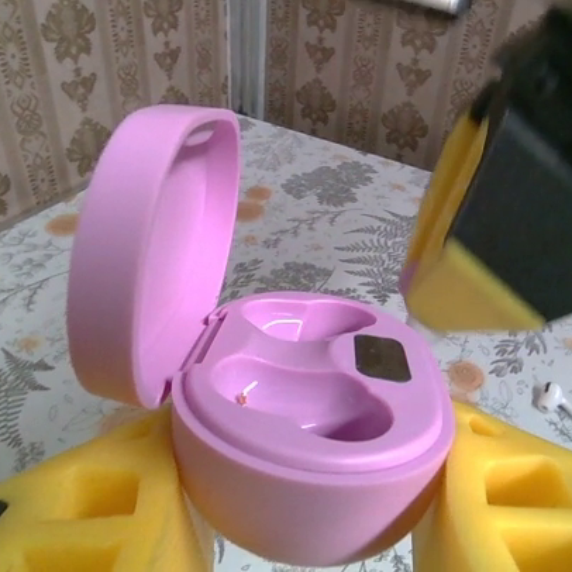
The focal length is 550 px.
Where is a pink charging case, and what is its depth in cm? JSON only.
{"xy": [314, 416], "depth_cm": 7.6}
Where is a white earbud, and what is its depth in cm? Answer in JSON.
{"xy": [550, 399], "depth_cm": 38.8}
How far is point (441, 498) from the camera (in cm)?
6.4
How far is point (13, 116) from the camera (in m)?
0.551
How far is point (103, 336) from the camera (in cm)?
6.0
